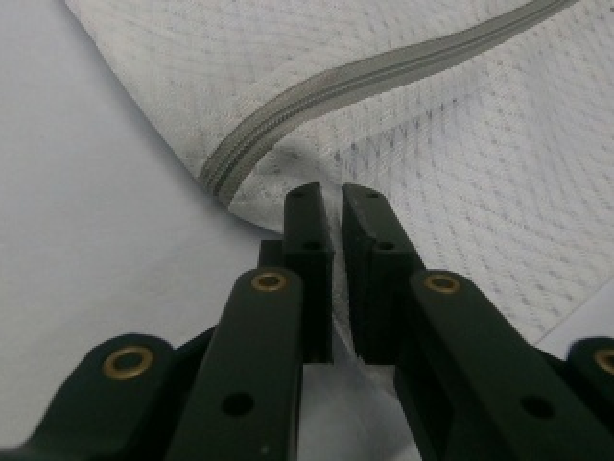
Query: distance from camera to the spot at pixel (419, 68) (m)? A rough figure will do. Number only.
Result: 0.14
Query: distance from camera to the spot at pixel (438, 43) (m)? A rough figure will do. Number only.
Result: 0.15
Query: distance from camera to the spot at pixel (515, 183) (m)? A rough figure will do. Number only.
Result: 0.13
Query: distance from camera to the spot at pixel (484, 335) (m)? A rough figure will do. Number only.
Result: 0.06
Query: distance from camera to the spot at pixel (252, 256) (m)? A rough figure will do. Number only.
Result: 0.11
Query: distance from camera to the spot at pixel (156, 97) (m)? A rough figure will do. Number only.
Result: 0.12
